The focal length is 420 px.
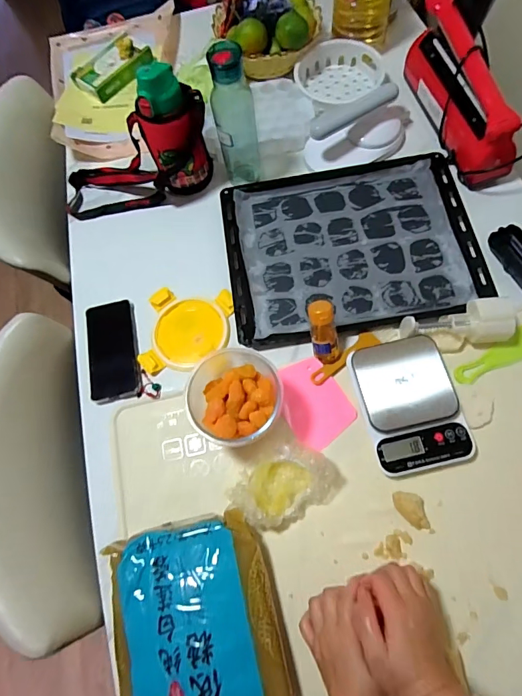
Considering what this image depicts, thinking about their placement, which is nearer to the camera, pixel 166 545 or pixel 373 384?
pixel 166 545

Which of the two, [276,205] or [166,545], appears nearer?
[166,545]

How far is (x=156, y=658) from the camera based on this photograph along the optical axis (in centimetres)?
47.2

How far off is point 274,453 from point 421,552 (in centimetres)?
22.3

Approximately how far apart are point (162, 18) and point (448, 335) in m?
0.898

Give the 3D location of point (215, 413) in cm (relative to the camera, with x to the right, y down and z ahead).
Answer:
(-5.7, 8.3, 53.3)

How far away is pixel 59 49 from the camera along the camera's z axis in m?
0.929

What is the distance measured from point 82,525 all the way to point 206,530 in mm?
211

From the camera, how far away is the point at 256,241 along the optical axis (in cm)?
71.1

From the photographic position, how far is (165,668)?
0.465m

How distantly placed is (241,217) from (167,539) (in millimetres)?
512

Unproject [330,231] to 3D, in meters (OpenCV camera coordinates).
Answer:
(0.118, -0.198, 0.710)

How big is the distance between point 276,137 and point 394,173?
0.737ft

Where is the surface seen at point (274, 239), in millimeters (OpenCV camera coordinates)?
(22, -184, 712)

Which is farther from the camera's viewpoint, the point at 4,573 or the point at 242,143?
the point at 242,143

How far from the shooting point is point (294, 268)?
691 mm

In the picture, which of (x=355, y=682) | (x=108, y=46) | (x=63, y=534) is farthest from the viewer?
(x=108, y=46)

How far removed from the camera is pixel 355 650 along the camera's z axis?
1.423ft

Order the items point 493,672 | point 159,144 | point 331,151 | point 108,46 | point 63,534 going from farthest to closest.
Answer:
point 108,46, point 331,151, point 159,144, point 63,534, point 493,672

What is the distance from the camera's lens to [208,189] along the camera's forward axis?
75.8 cm

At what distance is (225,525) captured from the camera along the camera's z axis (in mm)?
526

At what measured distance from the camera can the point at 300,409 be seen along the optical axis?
2.002 ft

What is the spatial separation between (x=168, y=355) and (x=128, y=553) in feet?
0.911
